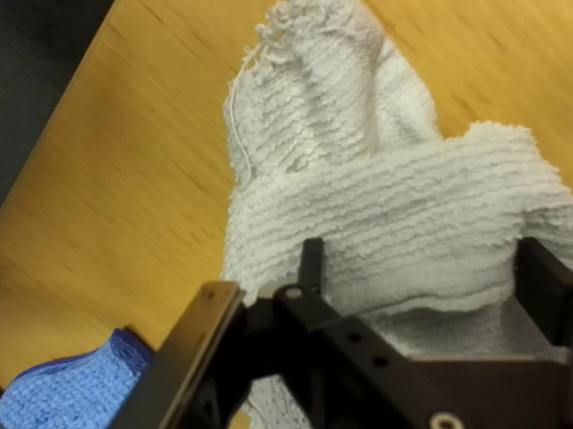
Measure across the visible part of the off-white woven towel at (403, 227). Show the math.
Real span ≈ 14.6 cm
Opposite edges: (229, 96), (529, 322)
Apparent span = √((529 − 229)² + (322 − 96)²) = 376 px
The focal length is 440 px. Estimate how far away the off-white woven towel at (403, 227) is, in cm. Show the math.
Depth = focal length × real span ÷ apparent span = 440 × 14.6 ÷ 376 = 17.1 cm
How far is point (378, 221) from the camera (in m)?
0.159
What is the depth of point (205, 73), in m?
0.195
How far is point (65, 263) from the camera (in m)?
0.252
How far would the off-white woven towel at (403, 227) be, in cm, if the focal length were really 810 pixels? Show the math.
Depth = focal length × real span ÷ apparent span = 810 × 14.6 ÷ 376 = 31.5 cm
